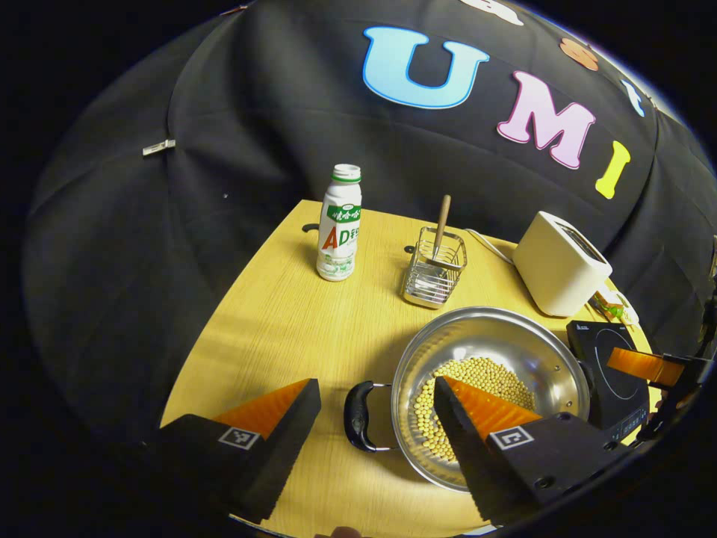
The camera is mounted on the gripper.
Operator: Estimate depth: pixel column 180, row 297. Give it in inches.
Robot: Depth: 21.6 in.
Operator: Estimate depth: pixel column 548, row 370. Give it in inches.
Robot: Depth: 9.2 in.
Operator: Estimate depth: pixel column 272, row 125. Give it in inches.
Robot: Depth: 19.0 in.
Operator: Estimate depth: pixel column 448, row 267. Give it in inches.
Robot: Depth: 11.9 in.
Operator: Estimate depth: pixel column 530, row 195. Give it in inches.
Robot: Depth: 22.9 in.
Operator: Estimate depth: pixel column 509, row 216. Give it in inches.
Robot: Depth: 25.1 in.
Operator: Along the viewing direction, how far away is pixel column 550, row 294 in inches?
Robot: Estimated at 14.2 in.
